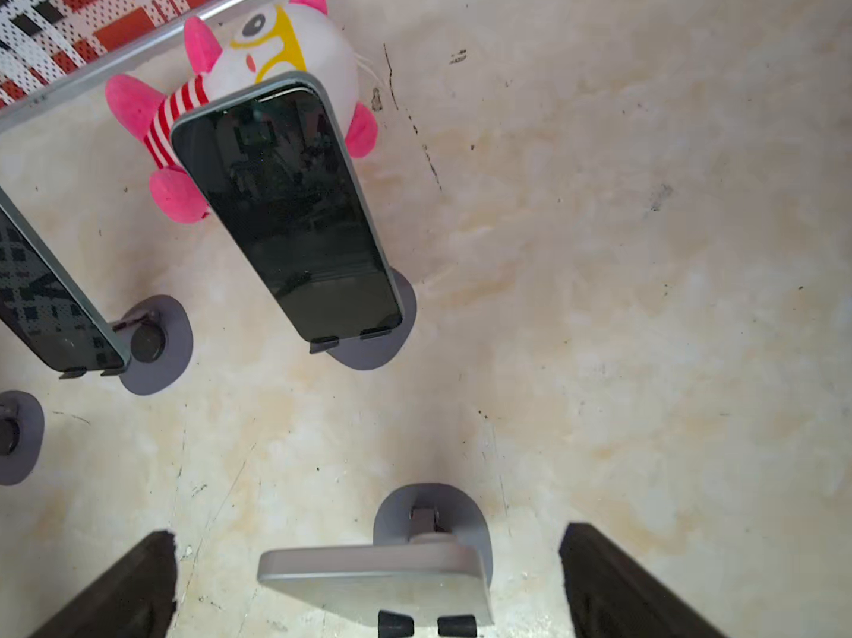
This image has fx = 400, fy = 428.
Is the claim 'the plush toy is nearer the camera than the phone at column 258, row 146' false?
yes
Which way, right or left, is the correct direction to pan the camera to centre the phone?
left
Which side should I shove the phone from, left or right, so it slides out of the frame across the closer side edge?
right
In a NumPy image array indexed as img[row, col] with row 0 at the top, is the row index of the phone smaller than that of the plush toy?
no
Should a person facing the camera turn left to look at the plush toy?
no
